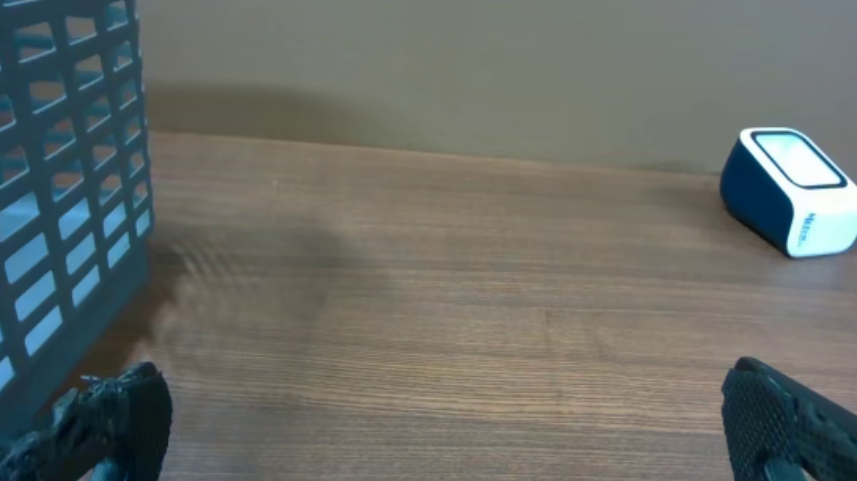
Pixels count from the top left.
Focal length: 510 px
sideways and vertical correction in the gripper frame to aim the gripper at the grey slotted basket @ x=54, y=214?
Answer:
202 mm left, 40 mm down
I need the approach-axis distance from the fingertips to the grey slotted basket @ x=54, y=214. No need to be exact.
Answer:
154 mm
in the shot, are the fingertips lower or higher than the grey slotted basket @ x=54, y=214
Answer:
Lower
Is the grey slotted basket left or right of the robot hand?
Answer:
Left
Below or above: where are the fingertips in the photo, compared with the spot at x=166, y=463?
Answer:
Above
